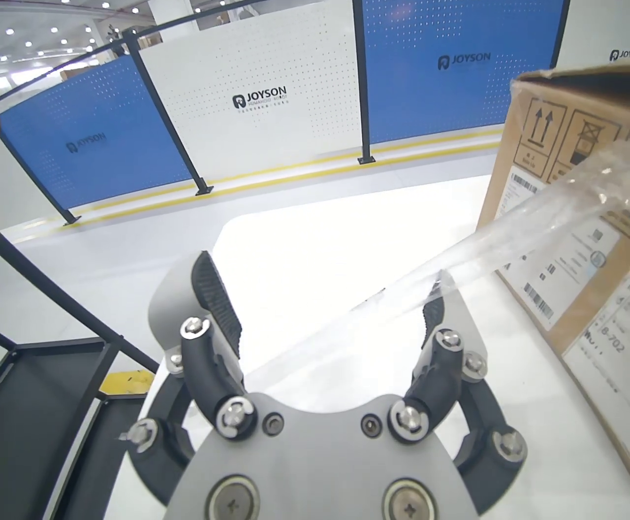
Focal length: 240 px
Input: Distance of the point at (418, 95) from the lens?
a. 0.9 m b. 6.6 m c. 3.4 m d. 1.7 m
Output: d
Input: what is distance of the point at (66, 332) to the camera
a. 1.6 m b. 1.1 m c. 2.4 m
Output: b
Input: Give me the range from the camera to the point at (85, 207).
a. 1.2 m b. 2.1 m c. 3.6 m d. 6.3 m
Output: b
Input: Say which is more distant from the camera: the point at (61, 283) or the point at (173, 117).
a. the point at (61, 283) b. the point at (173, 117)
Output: b
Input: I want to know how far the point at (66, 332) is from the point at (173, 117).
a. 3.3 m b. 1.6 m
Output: b
